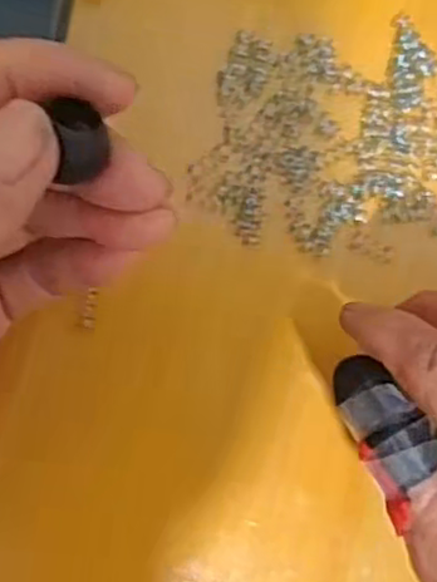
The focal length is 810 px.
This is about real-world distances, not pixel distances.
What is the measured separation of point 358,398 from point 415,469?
0.027 m

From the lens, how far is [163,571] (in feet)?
0.962

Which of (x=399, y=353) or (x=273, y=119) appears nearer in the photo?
(x=399, y=353)

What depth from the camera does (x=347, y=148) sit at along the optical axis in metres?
0.306

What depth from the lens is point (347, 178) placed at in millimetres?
305

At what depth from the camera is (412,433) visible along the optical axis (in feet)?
0.774

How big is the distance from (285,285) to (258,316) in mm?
16

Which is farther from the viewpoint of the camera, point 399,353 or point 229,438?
point 229,438

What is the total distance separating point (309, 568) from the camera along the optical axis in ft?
0.983

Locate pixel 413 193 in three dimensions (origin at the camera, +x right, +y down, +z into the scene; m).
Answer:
(0.074, -0.037, 0.308)

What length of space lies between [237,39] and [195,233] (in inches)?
2.91

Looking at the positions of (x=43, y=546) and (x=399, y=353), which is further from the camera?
(x=43, y=546)

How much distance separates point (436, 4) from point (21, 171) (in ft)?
0.696

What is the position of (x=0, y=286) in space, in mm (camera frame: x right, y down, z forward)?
(-60, -1, 221)

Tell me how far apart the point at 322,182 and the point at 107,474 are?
134mm

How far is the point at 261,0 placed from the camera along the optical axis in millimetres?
305

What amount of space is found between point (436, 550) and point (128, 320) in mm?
130

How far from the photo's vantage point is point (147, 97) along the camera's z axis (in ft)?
0.967

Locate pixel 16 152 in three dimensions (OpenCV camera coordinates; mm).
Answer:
(-40, -28, 162)

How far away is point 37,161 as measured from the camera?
16.2cm

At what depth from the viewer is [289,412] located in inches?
11.79
